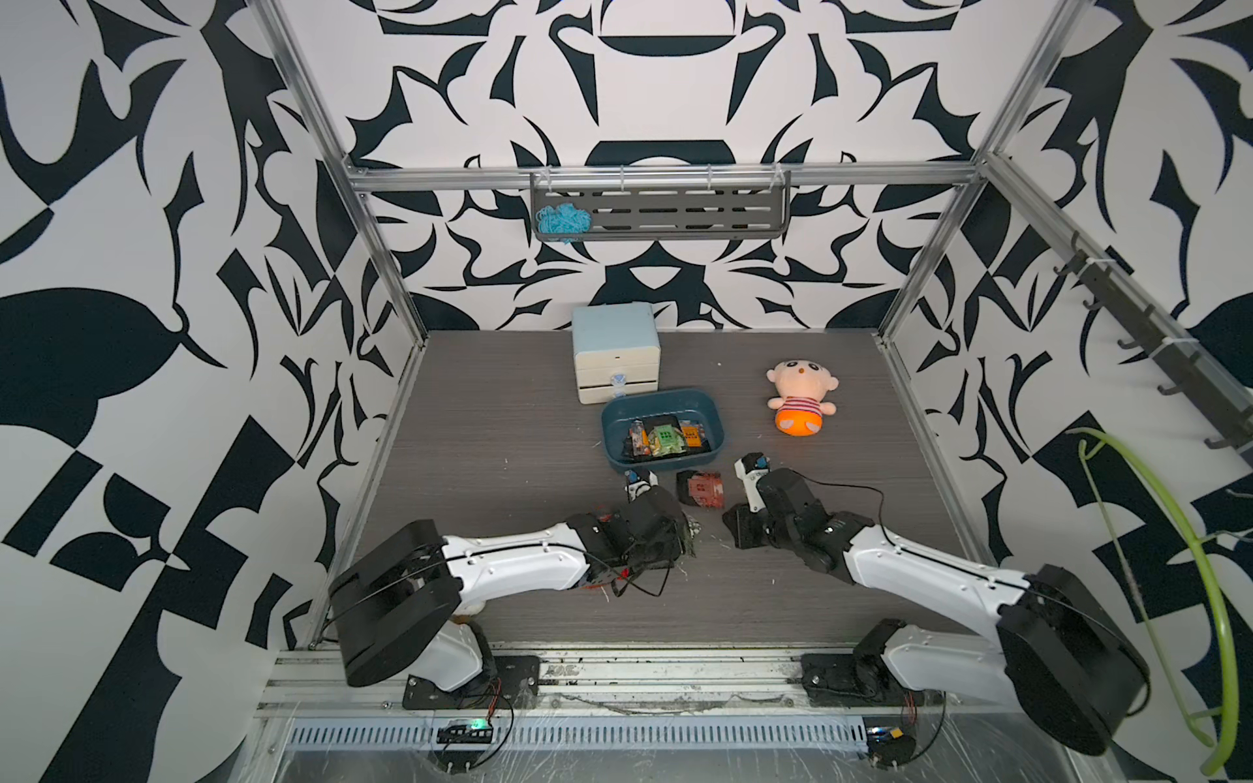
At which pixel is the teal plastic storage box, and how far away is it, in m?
(679, 402), 1.061 m
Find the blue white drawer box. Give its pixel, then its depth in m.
(617, 345), 0.985 m
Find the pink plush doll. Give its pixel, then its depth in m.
(801, 385), 1.026 m
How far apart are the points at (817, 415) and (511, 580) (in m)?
0.72
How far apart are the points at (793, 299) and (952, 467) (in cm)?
49.8
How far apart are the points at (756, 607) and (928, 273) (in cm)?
81.2
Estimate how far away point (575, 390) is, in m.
1.05
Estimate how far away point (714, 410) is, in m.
1.01
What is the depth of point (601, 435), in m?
0.97
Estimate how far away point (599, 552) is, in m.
0.60
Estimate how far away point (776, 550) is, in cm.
88.9
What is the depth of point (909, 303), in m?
1.16
